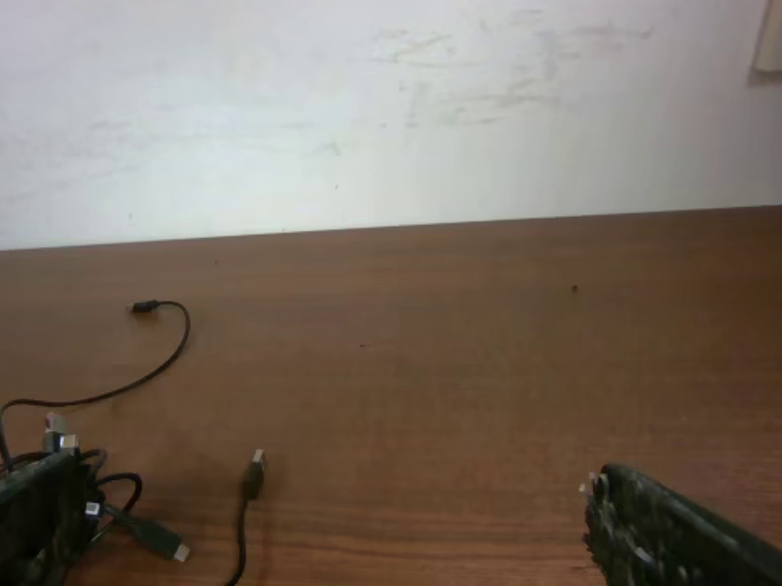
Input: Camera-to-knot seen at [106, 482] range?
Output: 0.333 m
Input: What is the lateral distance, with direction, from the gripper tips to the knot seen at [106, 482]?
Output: left 0.150 m
